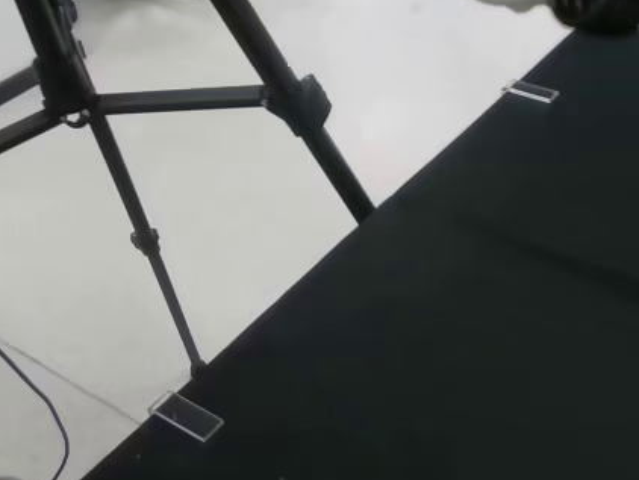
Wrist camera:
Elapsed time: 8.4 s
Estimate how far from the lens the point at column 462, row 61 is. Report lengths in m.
2.341 m.

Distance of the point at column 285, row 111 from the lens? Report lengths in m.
0.685 m.

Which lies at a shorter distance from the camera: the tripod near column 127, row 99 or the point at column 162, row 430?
The point at column 162, row 430.

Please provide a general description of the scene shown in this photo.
A black surface with a straight diagonal edge fills the lower right of the view, with two small clear rectangular pieces along that edge. Behind it, the legs and braces of a black tripod stand above a pale floor. A thin dark cable curves across the floor at the lower left.

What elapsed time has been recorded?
The recorded elapsed time is 8.4 s.

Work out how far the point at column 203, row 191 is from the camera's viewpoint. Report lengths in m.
2.052 m.

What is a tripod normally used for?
A tripod is normally used to hold a camera or other equipment steady.

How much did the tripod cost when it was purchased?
The purchase price of the tripod cannot be determined from the photo.

